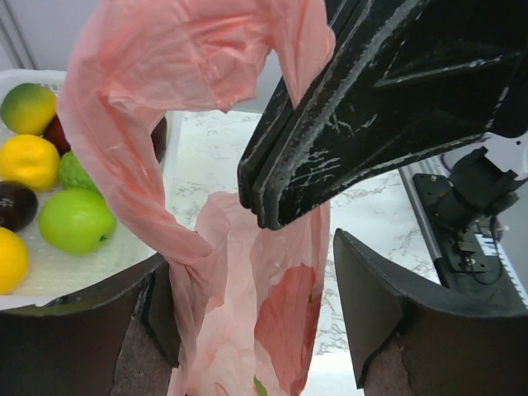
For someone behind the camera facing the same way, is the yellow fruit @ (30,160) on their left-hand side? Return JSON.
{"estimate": "yes"}
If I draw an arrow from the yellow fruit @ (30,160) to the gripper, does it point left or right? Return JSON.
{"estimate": "right"}
